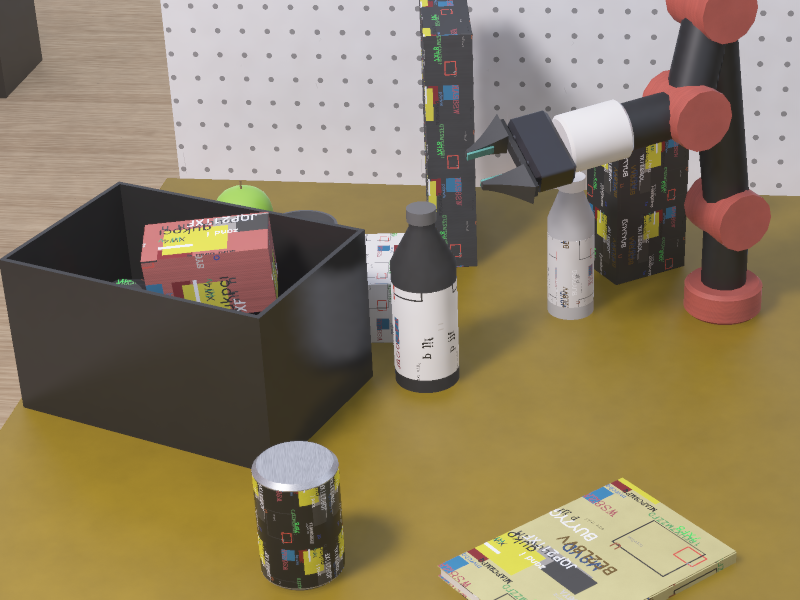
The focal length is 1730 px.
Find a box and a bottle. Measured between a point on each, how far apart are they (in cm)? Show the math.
Box: pixel (449, 122), depth: about 193.0 cm
Bottle: pixel (571, 253), depth: about 185.6 cm
Difference in the image plane: about 19.6 cm
Depth difference = 193.0 - 185.6 = 7.4 cm
Straight-line distance = sqrt(difference in the image plane^2 + depth difference^2) = sqrt(19.6^2 + 7.4^2) = 21.0 cm
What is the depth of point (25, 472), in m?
1.673
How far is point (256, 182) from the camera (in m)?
2.251
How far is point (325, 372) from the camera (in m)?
1.708
